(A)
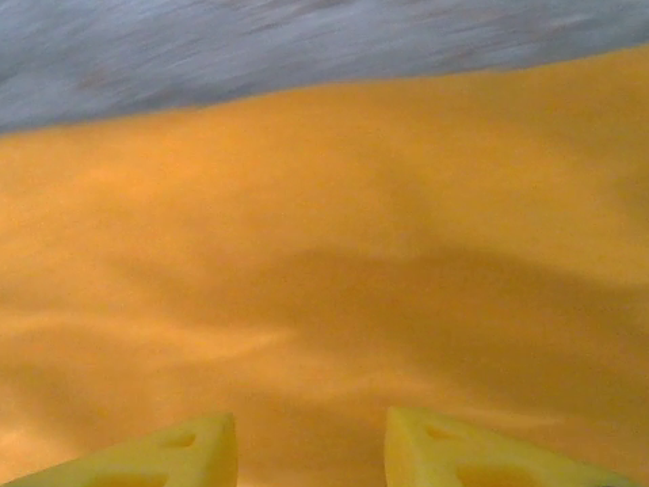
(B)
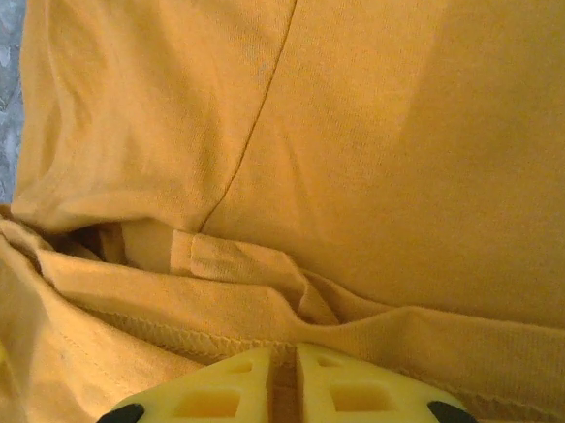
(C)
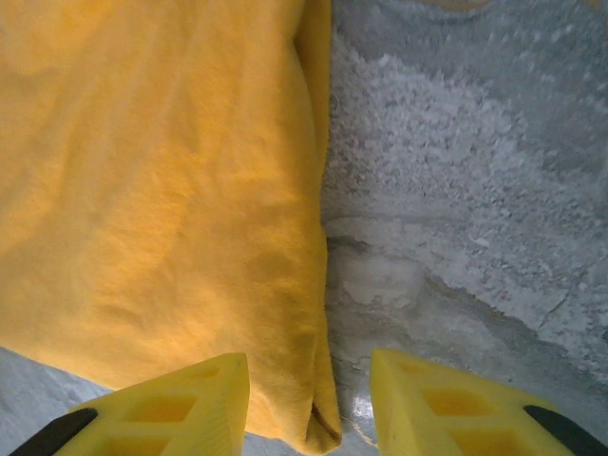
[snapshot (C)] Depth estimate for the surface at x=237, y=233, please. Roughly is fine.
About 5 inches
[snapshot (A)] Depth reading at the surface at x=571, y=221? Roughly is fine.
About 5 inches
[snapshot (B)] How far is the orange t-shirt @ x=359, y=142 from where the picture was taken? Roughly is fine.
About 4 inches
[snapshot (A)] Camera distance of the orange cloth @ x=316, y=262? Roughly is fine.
About 5 inches
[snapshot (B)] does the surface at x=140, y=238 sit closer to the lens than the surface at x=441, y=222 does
No
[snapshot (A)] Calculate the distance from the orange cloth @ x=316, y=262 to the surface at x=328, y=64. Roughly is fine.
About 2 inches
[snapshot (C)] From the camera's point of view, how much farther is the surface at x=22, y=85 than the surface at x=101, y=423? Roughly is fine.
About 5 inches
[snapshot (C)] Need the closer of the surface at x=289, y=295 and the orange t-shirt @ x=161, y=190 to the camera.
The surface at x=289, y=295
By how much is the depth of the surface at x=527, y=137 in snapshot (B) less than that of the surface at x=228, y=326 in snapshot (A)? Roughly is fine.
3 inches
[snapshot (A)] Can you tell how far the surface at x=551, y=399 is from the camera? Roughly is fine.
About 5 inches
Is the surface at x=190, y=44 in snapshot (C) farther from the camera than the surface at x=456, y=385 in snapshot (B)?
Yes
